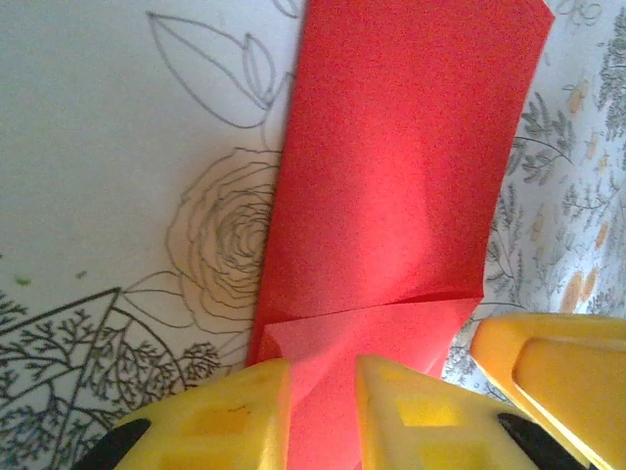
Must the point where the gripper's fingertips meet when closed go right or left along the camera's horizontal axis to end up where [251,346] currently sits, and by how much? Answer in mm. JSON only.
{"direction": "left", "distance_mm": 17}

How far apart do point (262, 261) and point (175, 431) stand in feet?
0.121

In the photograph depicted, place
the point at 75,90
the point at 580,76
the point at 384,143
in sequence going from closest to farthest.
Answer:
1. the point at 75,90
2. the point at 384,143
3. the point at 580,76

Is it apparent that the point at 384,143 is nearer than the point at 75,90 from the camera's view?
No

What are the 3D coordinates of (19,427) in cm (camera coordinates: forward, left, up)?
(6.2, 4.9, -3.1)

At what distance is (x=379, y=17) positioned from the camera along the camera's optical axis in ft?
0.291

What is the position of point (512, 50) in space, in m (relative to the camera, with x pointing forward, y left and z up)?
(0.130, -0.068, 0.064)

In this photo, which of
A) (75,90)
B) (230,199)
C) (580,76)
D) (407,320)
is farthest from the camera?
(580,76)

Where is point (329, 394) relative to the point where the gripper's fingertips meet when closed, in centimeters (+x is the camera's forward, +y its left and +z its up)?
(1.6, -0.2, -1.2)

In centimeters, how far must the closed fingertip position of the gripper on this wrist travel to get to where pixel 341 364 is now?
1.8

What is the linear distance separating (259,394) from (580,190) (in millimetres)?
226

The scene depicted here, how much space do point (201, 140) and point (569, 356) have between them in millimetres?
111

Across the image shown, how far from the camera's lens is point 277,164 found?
3.23 inches

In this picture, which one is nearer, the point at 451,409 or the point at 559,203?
the point at 451,409

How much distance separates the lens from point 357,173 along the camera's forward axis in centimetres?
9.6

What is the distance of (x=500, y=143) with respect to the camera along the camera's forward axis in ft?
0.464

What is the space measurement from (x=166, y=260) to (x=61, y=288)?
17 millimetres

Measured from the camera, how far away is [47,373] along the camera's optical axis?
0.206 ft

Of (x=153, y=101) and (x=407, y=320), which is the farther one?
(x=407, y=320)

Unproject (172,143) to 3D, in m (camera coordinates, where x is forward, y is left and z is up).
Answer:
(0.067, 0.025, 0.016)

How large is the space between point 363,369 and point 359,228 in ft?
0.117

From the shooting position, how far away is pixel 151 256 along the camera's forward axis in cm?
6.9

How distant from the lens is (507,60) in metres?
0.129

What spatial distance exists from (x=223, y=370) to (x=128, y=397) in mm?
20

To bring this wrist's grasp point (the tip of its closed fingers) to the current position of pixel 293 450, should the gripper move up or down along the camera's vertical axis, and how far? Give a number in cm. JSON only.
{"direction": "down", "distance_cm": 2.6}

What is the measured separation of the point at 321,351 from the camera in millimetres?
103

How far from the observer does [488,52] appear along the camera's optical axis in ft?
0.396
